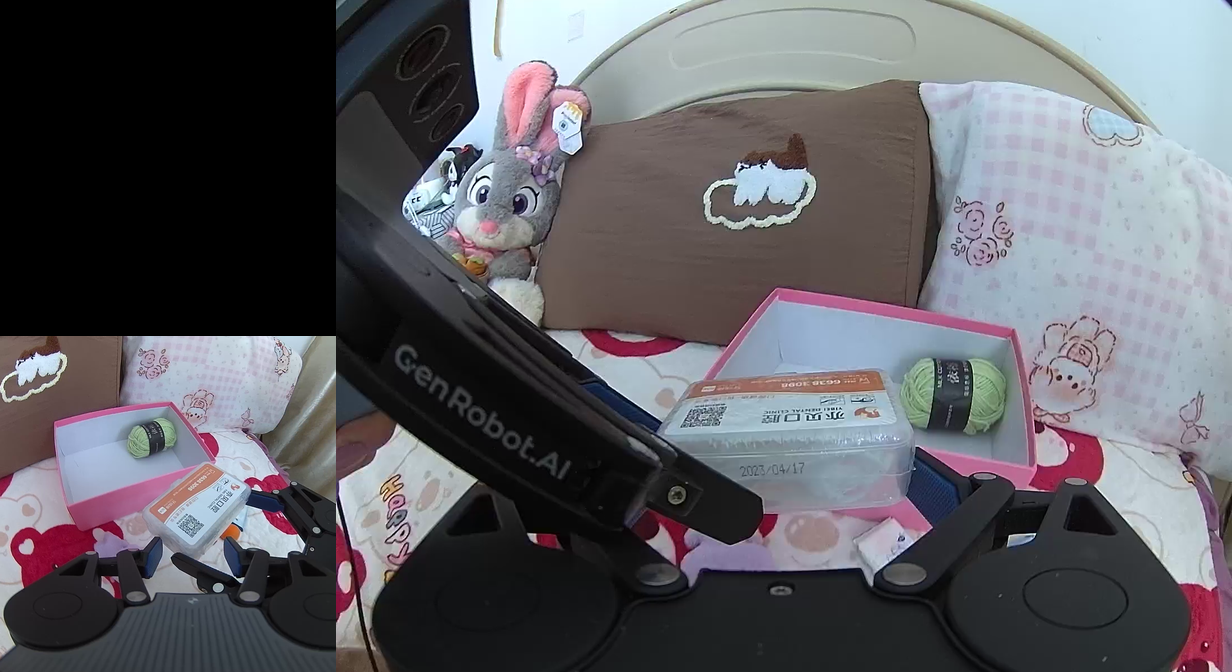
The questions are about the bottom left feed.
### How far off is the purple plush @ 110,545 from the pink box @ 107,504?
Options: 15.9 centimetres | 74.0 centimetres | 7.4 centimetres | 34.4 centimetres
7.4 centimetres

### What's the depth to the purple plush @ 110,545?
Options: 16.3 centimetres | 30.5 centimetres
30.5 centimetres

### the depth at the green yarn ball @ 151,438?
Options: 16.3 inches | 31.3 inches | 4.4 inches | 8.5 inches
16.3 inches

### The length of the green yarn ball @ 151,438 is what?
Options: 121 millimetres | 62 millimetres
121 millimetres

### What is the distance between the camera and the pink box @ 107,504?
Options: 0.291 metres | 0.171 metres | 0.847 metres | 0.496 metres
0.291 metres

